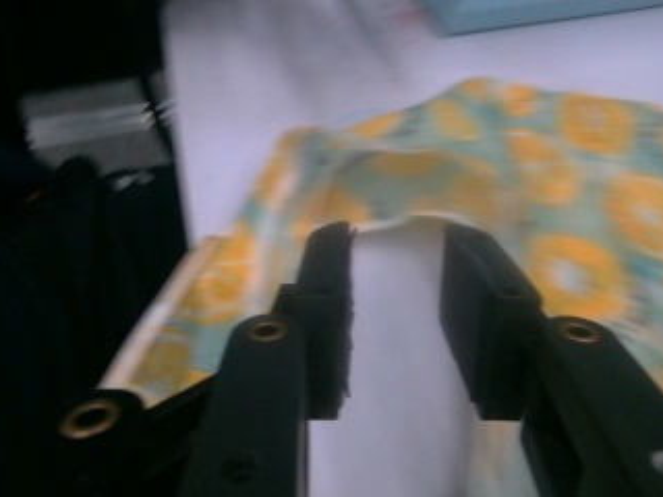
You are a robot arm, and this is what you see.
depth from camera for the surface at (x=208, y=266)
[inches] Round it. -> 7 inches
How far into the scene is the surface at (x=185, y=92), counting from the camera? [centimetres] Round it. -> 26 centimetres
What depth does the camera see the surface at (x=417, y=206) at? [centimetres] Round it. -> 21 centimetres
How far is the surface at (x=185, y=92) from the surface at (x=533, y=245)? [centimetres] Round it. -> 20 centimetres
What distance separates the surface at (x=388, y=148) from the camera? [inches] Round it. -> 9 inches
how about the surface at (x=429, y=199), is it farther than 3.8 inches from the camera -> Yep
